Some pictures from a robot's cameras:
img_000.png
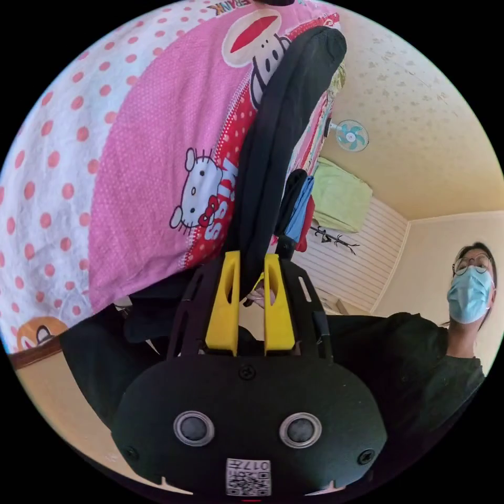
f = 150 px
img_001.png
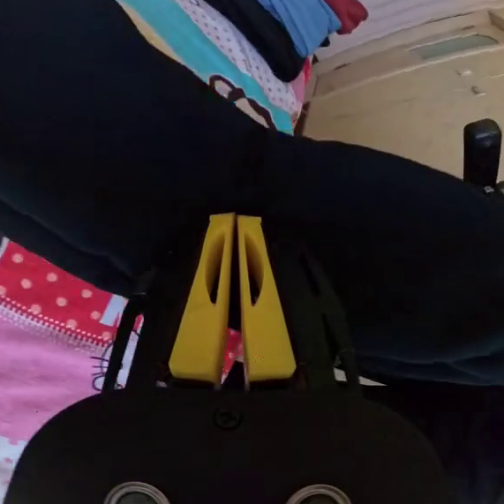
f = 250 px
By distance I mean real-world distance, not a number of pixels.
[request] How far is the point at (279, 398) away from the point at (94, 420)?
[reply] 4.4 cm.
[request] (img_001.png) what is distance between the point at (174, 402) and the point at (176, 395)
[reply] 0.2 cm.
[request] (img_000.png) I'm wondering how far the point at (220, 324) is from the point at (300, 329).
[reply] 4.0 cm.
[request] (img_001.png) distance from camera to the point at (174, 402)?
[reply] 5.1 cm.
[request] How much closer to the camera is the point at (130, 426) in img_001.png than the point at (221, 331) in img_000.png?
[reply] 2.1 cm.
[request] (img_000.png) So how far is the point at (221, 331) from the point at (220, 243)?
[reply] 15.9 cm.
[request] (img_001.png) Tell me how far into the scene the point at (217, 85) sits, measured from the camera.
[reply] 27.2 cm.
